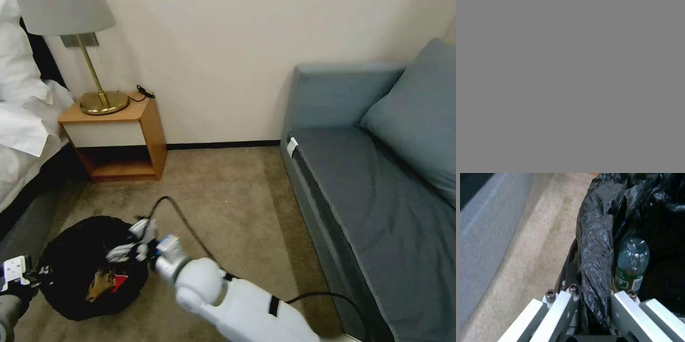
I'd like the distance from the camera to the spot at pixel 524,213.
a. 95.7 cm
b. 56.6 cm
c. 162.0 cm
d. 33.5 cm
b

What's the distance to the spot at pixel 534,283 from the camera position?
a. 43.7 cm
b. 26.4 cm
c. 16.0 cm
a

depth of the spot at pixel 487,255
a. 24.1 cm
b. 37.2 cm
b

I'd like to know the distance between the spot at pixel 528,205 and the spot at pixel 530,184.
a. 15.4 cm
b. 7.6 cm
b

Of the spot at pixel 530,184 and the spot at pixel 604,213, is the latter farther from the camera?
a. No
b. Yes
a

